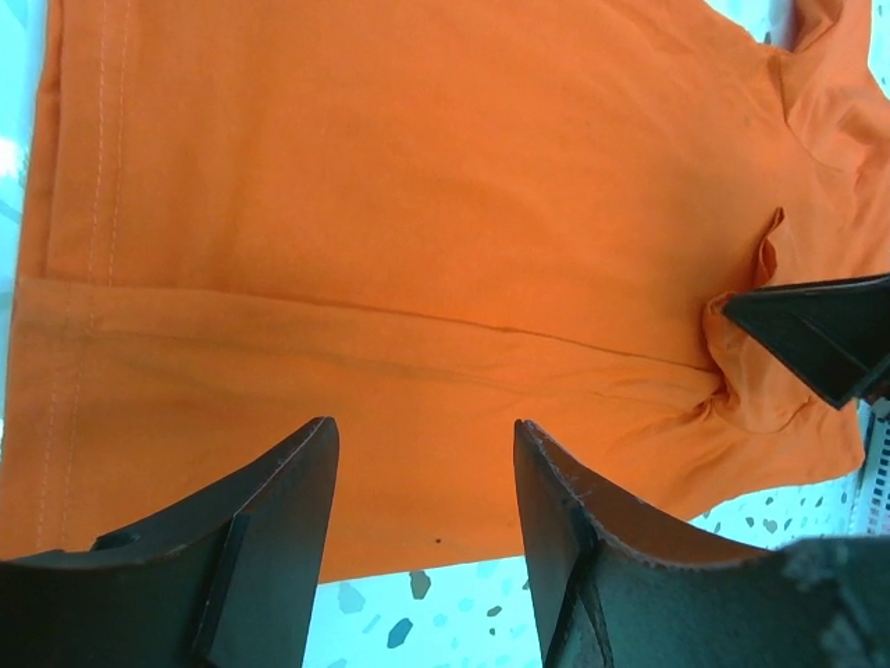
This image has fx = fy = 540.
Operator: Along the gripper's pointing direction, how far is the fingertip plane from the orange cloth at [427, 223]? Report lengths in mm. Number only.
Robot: 117
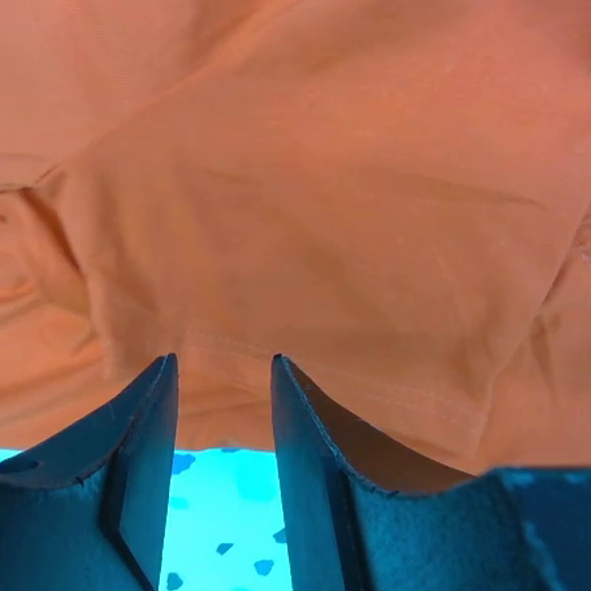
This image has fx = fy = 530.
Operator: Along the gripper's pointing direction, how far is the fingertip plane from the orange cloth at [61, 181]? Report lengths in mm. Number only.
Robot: 76
